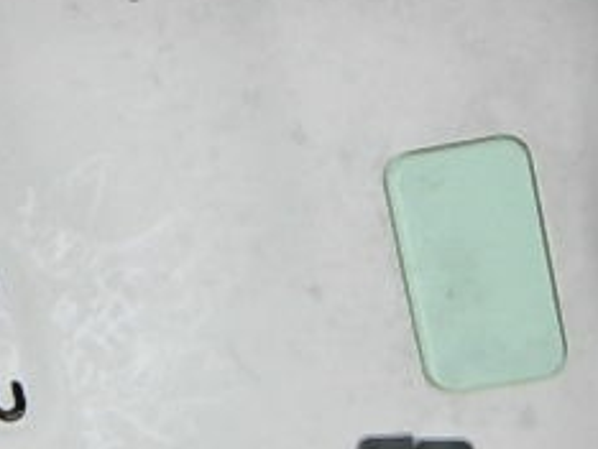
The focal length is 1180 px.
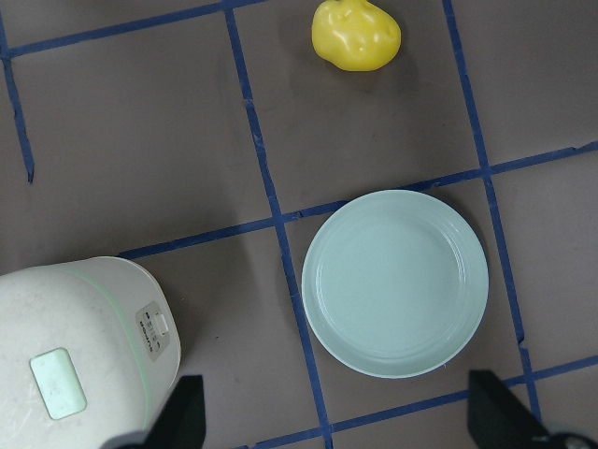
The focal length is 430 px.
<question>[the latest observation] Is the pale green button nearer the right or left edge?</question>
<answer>left</answer>
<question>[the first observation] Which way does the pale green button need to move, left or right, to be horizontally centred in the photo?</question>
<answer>left</answer>
